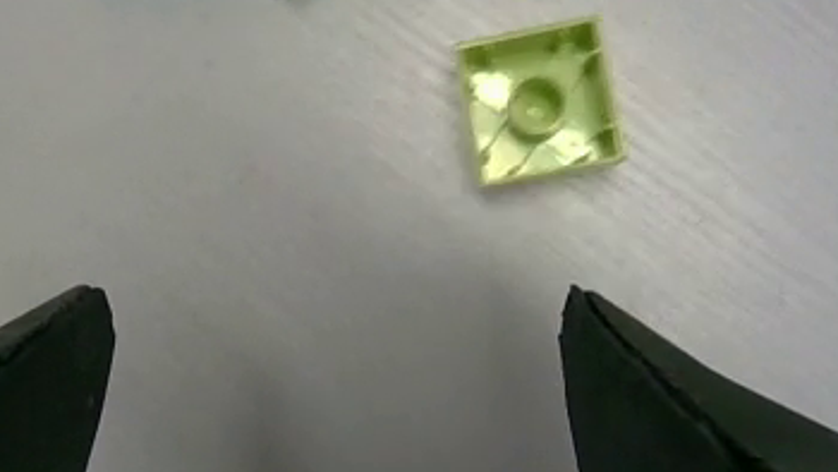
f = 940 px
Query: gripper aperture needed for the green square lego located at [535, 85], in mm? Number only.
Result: 31
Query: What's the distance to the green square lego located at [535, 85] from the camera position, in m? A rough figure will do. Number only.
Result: 0.20
